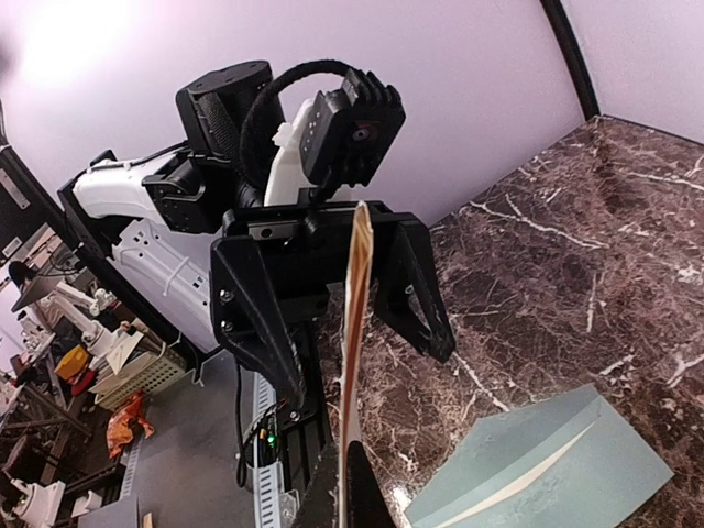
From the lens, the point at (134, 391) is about 752 millimeters away.
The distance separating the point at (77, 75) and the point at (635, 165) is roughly 926 millimeters.
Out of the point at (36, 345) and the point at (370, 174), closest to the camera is the point at (370, 174).
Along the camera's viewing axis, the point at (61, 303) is 1024 millimeters out.
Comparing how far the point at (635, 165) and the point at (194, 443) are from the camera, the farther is the point at (194, 443).
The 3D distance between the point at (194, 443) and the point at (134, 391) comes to 288 millimeters.
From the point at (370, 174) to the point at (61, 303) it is 1282 millimeters.
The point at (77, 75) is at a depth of 478 millimeters.
